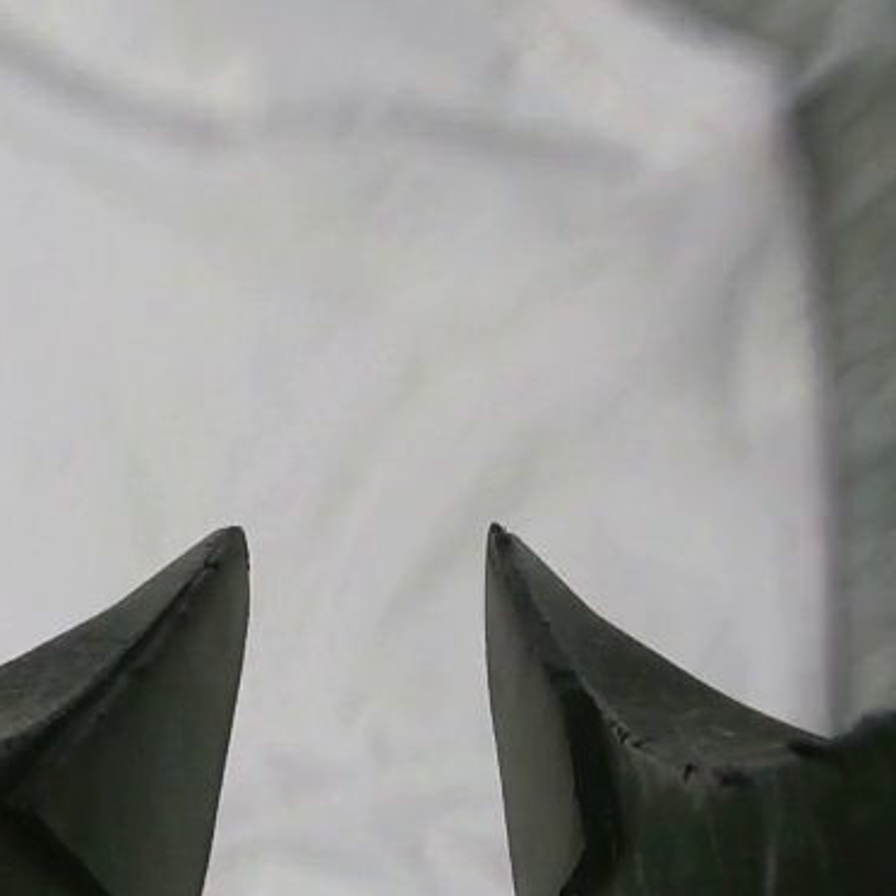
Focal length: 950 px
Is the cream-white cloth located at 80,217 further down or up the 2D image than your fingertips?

up

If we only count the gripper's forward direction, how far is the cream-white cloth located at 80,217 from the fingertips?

191 mm

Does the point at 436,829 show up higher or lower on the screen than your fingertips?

lower

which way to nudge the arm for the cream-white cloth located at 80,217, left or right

left

